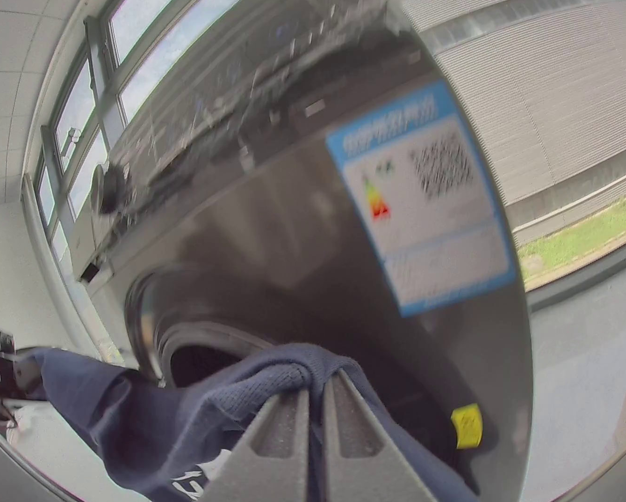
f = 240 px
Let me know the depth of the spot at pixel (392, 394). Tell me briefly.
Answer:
Estimated at 0.159 metres.
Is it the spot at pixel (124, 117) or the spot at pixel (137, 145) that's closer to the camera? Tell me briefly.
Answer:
The nearer one is the spot at pixel (137, 145).
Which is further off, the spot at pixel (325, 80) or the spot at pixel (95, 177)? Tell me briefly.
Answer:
The spot at pixel (95, 177), it's more distant.
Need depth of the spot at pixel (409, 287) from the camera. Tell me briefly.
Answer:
Approximately 0.129 metres.
